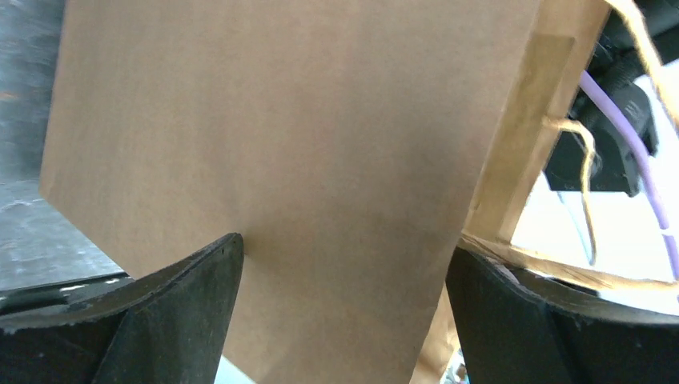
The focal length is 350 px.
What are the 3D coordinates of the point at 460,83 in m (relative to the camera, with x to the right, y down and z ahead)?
(0.037, -0.035, 0.109)

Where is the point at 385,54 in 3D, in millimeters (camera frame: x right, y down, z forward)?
(14, -49, 122)

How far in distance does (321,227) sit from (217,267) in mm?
41

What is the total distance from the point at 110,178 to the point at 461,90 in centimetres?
21.3

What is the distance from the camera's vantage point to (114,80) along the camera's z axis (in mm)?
211

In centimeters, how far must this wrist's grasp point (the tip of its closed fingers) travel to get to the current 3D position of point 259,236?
3.6

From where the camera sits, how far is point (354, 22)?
12.8 centimetres

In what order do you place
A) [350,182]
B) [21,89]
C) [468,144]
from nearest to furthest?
[468,144] < [350,182] < [21,89]

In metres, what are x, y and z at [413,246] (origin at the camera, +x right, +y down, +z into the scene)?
(0.023, 0.018, 0.118)

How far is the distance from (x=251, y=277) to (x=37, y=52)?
0.253 metres

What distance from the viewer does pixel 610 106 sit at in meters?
0.229

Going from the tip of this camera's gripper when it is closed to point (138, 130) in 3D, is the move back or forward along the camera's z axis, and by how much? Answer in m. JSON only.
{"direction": "forward", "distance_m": 0.049}

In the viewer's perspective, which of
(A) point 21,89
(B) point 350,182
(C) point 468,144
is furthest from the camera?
(A) point 21,89

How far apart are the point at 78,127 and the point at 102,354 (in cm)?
23.4

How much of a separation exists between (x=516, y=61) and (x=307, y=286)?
0.107 metres

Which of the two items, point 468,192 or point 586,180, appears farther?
point 586,180

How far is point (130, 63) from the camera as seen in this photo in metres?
0.202

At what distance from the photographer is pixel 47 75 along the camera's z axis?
26.2 cm

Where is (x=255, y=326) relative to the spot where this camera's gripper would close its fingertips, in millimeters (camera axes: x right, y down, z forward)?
(-38, 41, 3)

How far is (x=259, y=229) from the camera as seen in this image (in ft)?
0.497

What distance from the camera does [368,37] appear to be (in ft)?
0.411

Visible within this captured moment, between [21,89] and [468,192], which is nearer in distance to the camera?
[468,192]

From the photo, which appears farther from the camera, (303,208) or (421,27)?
(303,208)

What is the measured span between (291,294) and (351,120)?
7.4 centimetres

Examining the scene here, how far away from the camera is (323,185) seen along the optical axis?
135mm

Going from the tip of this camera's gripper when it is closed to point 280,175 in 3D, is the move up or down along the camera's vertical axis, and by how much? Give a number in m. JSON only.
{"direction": "up", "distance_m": 0.026}

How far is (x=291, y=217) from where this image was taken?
0.143 m
